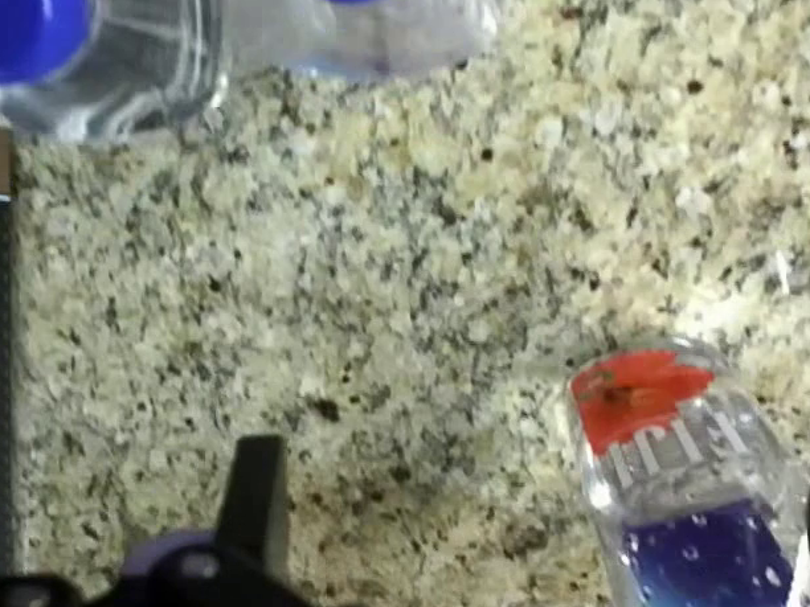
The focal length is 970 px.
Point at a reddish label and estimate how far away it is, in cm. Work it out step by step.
Position in the image: (635, 385)
Edges: (580, 418), (693, 367)
Size in pixels = √((693 - 580)² + (418 - 367)²) = 124 px
Physical size ≈ 4.3 cm
Distance = focal length · physical size / size in pixels = 970 · 4.3 / 124 = 33.6 cm
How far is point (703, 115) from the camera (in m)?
0.34
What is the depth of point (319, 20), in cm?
20.0
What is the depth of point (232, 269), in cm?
37.6
